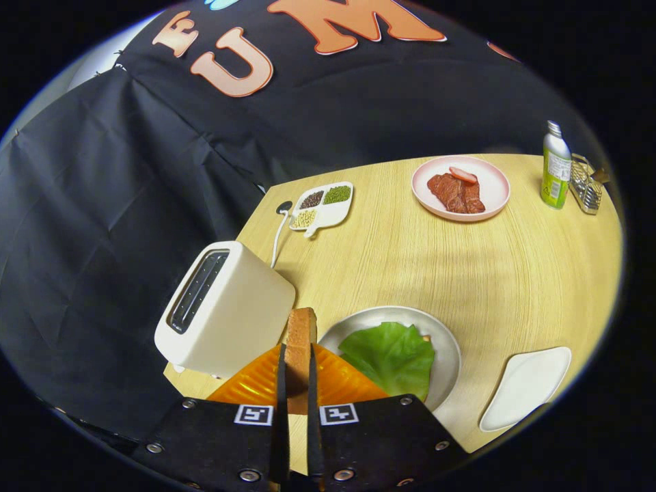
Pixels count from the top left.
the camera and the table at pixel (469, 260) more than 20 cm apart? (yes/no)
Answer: yes
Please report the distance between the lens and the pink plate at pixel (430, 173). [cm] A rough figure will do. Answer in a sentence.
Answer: Seen from the camera, the pink plate at pixel (430, 173) lies at a depth of 43 cm.
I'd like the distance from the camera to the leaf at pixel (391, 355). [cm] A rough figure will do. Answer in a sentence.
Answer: From where the picture was taken, the leaf at pixel (391, 355) is about 22 cm away.
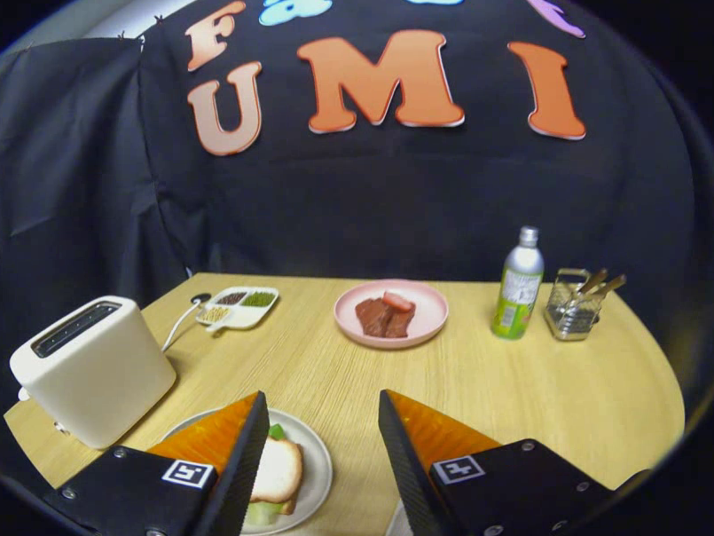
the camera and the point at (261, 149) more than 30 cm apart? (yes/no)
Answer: yes
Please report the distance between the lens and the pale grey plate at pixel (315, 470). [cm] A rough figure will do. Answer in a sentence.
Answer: Seen from the camera, the pale grey plate at pixel (315, 470) lies at a depth of 21 cm.
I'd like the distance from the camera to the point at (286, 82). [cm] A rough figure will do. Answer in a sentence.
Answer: From where the picture was taken, the point at (286, 82) is about 58 cm away.
